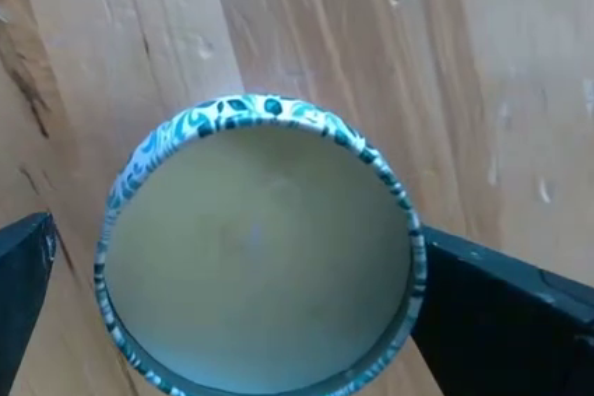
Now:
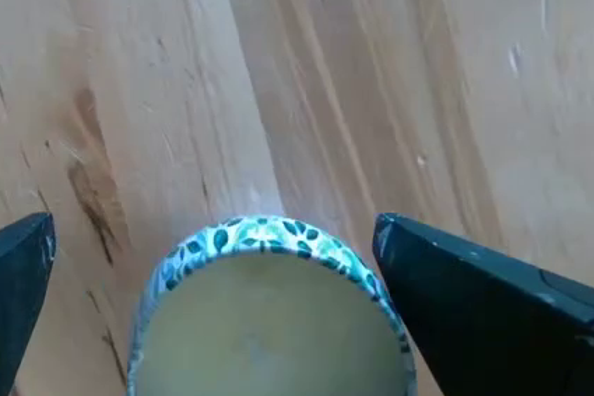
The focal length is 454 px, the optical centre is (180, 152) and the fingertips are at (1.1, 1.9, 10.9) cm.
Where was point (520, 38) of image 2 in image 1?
out of view
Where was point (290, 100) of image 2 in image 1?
out of view
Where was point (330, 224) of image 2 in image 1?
[290, 80]
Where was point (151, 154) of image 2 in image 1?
[83, 7]
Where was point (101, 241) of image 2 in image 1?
[32, 112]
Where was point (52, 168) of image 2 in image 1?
out of view
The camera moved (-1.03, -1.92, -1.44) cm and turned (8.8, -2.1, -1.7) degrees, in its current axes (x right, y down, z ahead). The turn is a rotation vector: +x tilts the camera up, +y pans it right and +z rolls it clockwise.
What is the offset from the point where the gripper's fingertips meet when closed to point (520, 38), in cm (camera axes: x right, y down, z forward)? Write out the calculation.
In image 1: out of view, so can't triangulate
Depth ≈ 11.7 cm
Right of the camera ≈ 8.9 cm
Down from the camera ≈ -3.0 cm
Offset = (right, down, depth) − fingertips = (8.9, -3.0, 11.7) − (1.1, 1.9, 10.9) = (7.8, -4.9, 0.8) cm
Would closing now pinch that exact spot? no
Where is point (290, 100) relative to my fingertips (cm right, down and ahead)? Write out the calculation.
In image 1: out of view, so can't triangulate
Depth ≈ 12.4 cm
Right of the camera = (x − centre x) × depth / focal length = (290 − 180) × 12.4 / 454 = 3.0 cm
Down from the camera = (y − centre y) × depth / focal length = (100 − 152) × 12.4 / 454 = -1.4 cm
Offset = (right, down, depth) − fingertips = (3.0, -1.4, 12.4) − (1.1, 1.9, 10.9) = (1.9, -3.3, 1.5) cm
Would closing now pinch that exact spot? no
